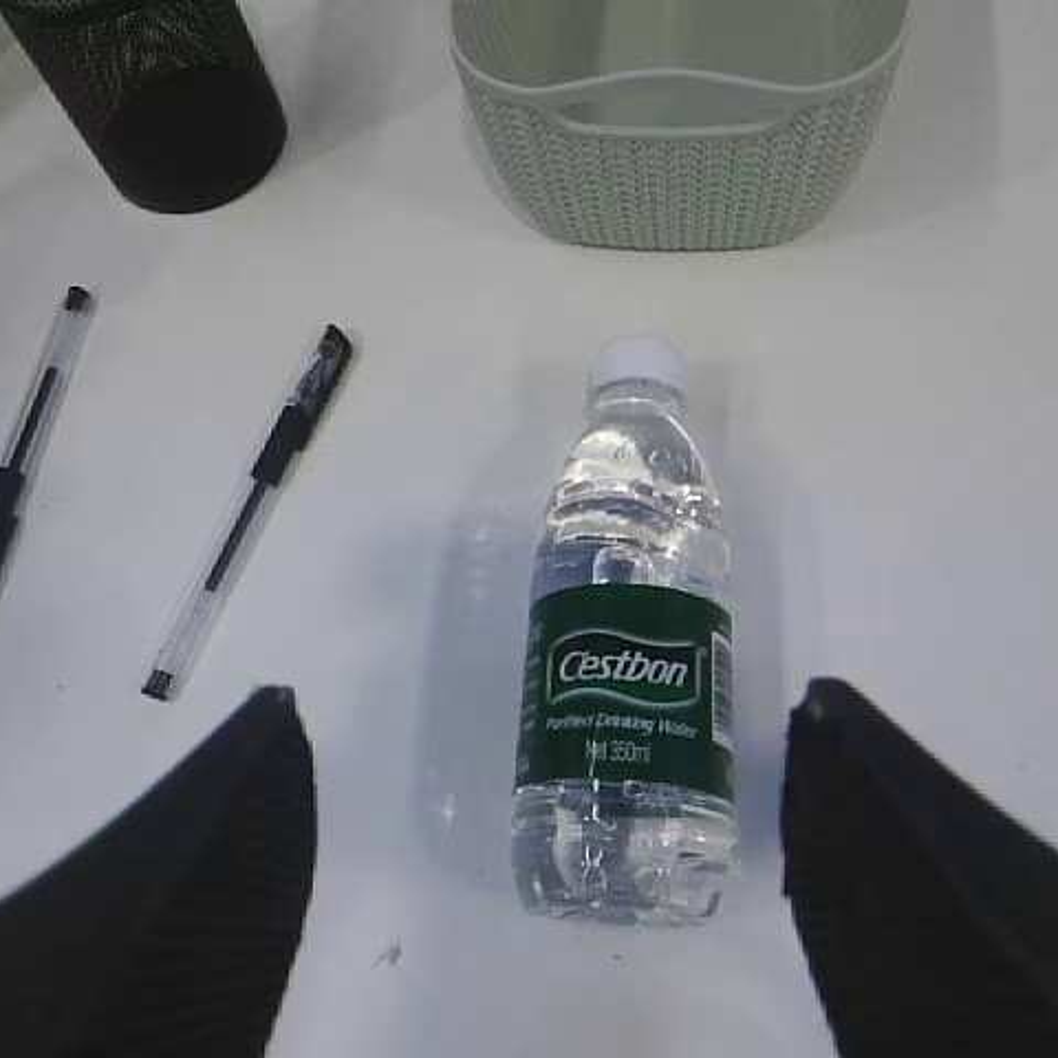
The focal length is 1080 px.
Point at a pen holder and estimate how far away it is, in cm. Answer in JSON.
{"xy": [153, 91], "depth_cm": 40.6}
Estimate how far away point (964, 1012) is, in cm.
7.4
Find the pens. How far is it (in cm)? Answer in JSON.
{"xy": [7, 472], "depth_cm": 39.8}
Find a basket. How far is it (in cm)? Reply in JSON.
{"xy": [679, 133], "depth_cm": 34.3}
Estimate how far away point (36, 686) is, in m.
0.367
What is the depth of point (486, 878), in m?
0.323
